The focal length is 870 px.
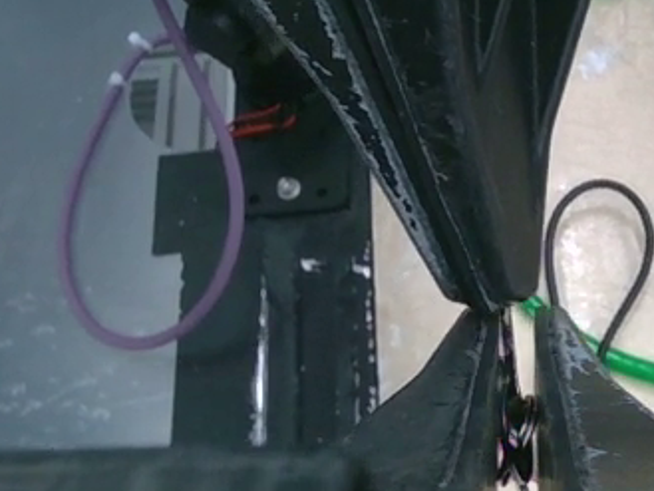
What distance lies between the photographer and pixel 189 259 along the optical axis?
535mm

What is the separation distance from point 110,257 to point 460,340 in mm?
449

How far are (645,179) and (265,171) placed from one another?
229mm

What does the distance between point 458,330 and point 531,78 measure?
44mm

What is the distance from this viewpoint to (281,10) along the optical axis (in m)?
0.12

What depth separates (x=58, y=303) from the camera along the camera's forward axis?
1.784 ft

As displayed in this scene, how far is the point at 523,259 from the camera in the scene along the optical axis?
0.13 meters

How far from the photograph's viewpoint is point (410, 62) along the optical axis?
114mm

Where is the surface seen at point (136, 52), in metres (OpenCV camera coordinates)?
(-0.120, -0.126, 0.593)

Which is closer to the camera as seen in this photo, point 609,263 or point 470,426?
point 470,426

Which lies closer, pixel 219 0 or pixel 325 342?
pixel 219 0

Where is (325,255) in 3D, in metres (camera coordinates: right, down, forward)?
(0.001, 0.005, 0.519)

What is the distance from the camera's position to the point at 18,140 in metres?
0.59

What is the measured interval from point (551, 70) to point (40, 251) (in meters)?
0.47

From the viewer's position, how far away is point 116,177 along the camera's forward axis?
1.855 ft

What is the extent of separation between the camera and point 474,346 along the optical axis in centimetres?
11.9

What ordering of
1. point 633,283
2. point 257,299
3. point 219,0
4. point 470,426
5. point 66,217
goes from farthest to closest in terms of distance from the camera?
1. point 66,217
2. point 257,299
3. point 633,283
4. point 219,0
5. point 470,426

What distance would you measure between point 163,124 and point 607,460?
519mm

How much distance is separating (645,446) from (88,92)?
555 mm

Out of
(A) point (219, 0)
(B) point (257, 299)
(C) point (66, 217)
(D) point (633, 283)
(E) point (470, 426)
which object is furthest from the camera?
(C) point (66, 217)

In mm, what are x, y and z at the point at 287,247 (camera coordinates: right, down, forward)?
(-21, 1, 526)

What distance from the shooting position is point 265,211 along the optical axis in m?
0.53

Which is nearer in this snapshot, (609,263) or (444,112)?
(444,112)
